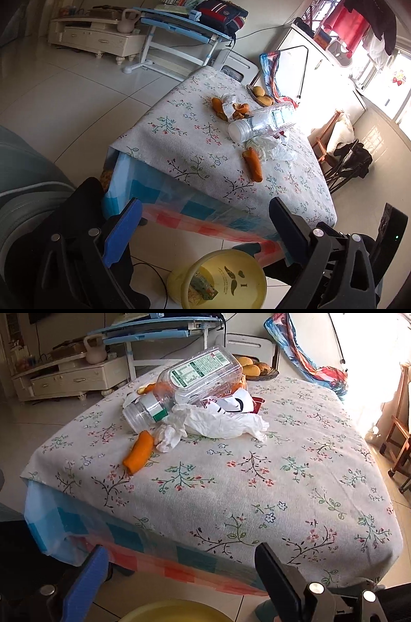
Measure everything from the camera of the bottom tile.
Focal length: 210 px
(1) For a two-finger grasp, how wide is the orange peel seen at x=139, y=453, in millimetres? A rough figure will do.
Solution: About 24mm
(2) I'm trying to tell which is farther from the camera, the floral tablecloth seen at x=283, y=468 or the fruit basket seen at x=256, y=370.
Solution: The fruit basket
